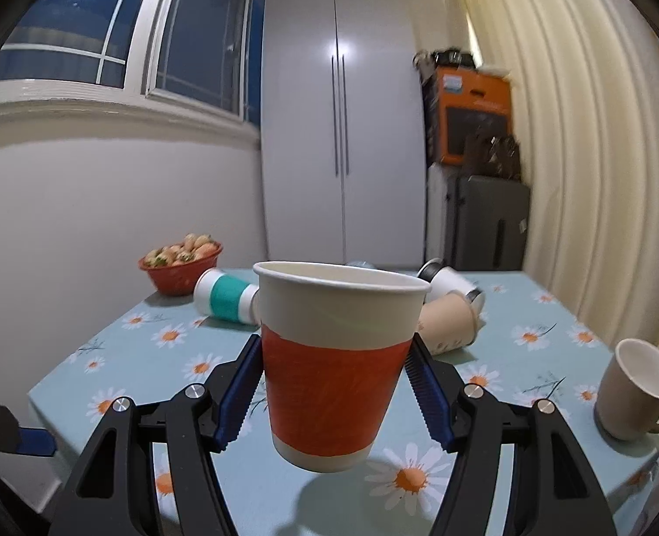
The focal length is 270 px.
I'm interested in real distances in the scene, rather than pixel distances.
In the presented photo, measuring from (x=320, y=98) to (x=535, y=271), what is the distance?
1.51 metres

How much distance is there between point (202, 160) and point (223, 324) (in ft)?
3.10

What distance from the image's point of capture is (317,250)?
1.72 m

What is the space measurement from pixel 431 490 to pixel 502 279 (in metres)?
0.47

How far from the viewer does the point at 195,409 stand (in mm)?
66

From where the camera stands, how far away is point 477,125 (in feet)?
3.55

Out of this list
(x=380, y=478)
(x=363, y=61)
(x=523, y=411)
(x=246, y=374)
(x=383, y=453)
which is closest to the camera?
(x=523, y=411)

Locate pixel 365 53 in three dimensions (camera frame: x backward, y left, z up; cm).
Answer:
(-126.4, -22.2, 133.3)

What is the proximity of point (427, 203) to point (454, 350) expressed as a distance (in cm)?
141.6

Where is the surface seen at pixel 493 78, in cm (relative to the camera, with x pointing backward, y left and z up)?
(-95.1, -86.6, 101.0)

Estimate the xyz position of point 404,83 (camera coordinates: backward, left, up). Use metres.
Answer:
(-1.300, -0.449, 1.120)

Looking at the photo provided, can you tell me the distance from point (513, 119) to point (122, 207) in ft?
5.75

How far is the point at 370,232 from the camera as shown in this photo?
1637 mm

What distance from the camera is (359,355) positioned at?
0.09 metres

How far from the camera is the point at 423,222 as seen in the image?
1570 mm

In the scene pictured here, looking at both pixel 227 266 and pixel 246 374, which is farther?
pixel 227 266

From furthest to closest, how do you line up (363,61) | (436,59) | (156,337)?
(363,61), (436,59), (156,337)

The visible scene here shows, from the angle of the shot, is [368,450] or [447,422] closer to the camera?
[447,422]

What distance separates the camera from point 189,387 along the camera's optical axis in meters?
0.07

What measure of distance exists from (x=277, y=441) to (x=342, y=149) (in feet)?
5.26

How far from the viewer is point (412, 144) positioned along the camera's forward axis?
4.673ft

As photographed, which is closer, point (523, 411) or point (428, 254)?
point (523, 411)

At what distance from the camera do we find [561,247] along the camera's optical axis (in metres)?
0.77
